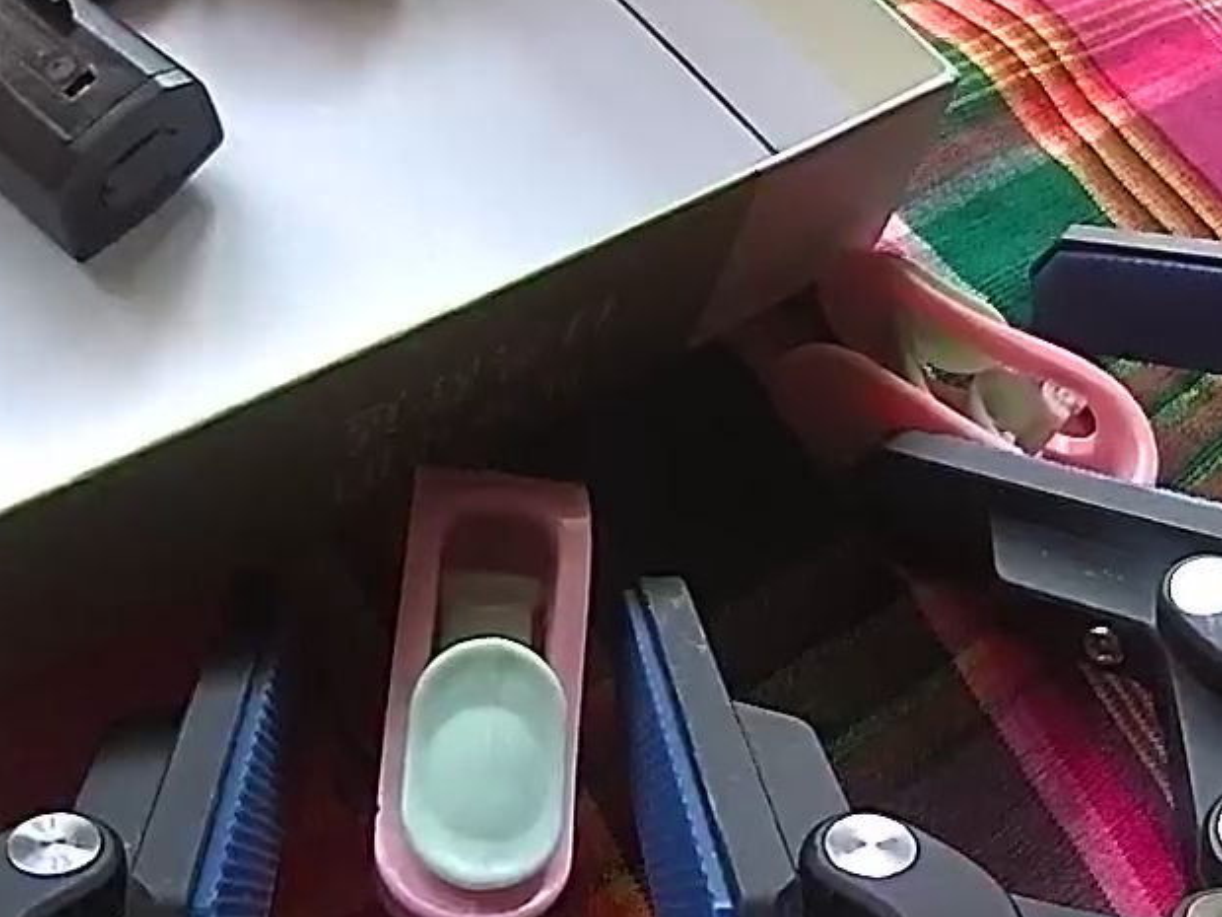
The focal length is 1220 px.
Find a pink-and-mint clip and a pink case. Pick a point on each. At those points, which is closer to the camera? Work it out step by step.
Pink-and-mint clip: at (472, 846), depth ≈ 9.6 cm
Pink case: at (527, 527), depth ≈ 11.9 cm
Depths: 9.6 < 11.9
Closer: pink-and-mint clip
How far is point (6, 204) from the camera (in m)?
0.161
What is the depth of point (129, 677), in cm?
12.4
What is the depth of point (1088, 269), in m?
0.151
